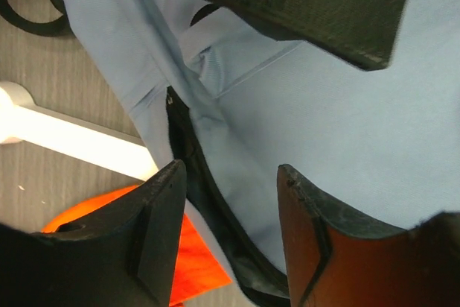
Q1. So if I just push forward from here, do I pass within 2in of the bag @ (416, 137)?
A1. no

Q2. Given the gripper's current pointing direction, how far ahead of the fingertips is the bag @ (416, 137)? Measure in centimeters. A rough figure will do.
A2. 3

